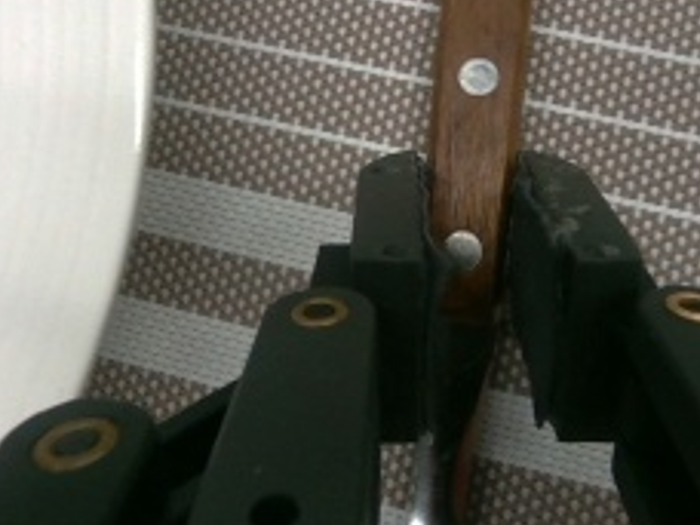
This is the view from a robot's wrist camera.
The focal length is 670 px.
Q: Compute the depth of the brown wooden handle at x=483, y=7 in camera coordinates. No need to be exact.
A: 0.09 metres
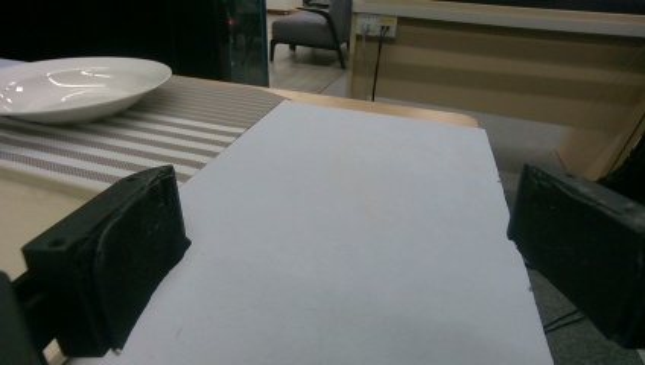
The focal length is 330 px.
Q: Compute the depth of the plate at x=76, y=87 in camera coordinates. No need to be exact.
A: 0.44 metres
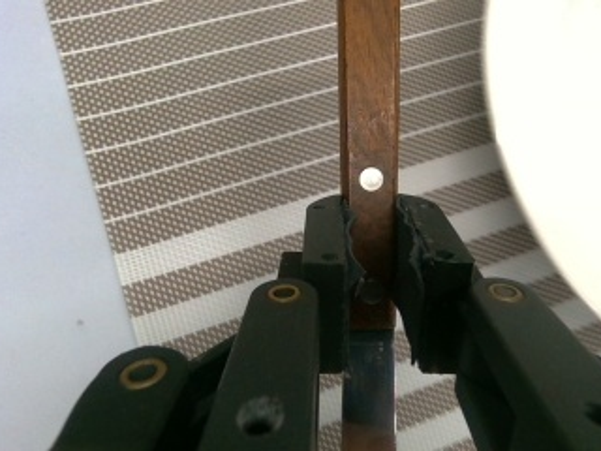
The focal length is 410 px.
Q: Compute the depth of the striped placemat at x=213, y=149 in camera coordinates. No need to be exact.
A: 0.15 metres
